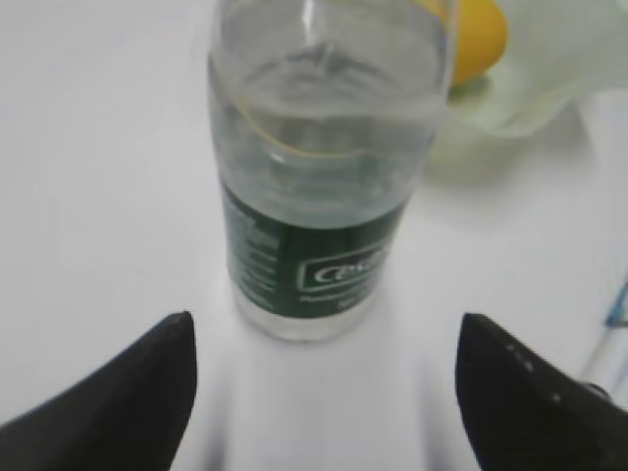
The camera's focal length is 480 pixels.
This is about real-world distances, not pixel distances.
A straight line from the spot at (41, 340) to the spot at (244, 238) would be 9.3 cm long.
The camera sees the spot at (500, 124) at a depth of 25.3 cm.
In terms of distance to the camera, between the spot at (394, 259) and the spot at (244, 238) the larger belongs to the spot at (394, 259).
